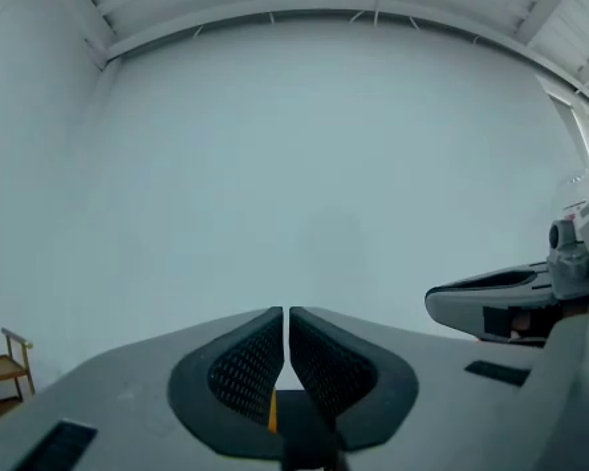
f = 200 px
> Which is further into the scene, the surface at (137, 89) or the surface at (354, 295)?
The surface at (137, 89)
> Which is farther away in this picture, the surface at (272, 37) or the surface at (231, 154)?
The surface at (272, 37)
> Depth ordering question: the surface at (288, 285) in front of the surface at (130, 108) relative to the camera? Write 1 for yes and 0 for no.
1
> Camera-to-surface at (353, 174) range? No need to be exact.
29 inches
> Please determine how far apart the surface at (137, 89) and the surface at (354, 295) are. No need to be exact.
62 inches
